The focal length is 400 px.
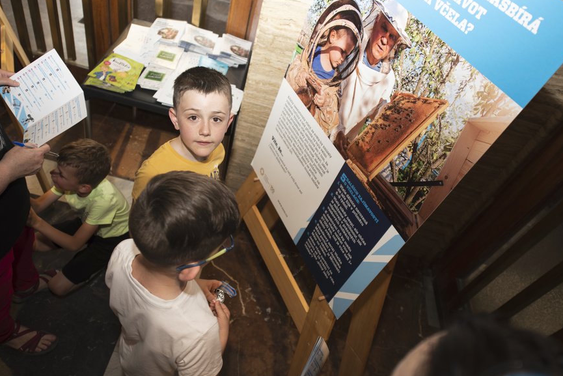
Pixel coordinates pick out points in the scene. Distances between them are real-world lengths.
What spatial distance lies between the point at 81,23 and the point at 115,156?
2.30 m

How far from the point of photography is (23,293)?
7.47 feet

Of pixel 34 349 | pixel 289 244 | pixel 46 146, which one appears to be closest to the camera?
pixel 46 146

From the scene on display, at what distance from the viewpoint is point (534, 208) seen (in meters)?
2.18

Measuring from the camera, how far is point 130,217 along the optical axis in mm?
1198

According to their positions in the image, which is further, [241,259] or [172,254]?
[241,259]

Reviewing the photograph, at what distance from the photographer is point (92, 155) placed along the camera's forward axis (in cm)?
207

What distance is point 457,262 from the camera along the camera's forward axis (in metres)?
2.76

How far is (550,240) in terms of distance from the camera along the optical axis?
213cm

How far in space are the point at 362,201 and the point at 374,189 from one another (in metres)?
0.09

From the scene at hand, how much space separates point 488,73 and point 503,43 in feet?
0.27

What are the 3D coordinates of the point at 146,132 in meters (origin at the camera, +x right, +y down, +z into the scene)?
(-1.26, -0.51, 3.66)

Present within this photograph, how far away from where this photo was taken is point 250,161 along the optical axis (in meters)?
2.86

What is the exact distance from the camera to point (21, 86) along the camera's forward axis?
1972 millimetres

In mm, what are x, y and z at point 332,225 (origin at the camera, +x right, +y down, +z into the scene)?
(230, 167, 1786)

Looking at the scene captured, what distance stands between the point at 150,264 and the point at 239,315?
1.48m

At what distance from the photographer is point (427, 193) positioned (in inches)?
53.3

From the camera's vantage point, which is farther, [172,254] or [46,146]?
[46,146]

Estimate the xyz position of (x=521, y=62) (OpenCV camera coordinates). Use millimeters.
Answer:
(621, -323, 1036)

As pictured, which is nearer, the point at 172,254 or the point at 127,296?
the point at 172,254

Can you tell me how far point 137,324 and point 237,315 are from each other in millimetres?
1296

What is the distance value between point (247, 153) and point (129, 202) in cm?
97

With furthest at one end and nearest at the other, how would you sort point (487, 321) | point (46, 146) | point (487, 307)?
1. point (487, 307)
2. point (46, 146)
3. point (487, 321)
